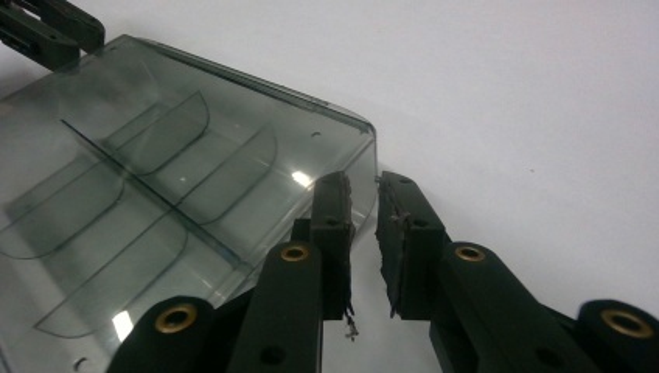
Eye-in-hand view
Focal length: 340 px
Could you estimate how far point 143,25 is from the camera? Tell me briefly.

Estimated at 341 millimetres.

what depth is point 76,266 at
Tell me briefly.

About 161 millimetres from the camera.

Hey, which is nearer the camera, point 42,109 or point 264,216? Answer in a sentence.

The nearer one is point 264,216.

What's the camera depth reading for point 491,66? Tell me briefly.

About 214 millimetres.

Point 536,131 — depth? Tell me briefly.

Looks like 174 millimetres.

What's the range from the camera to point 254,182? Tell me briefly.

Approximately 180 millimetres.

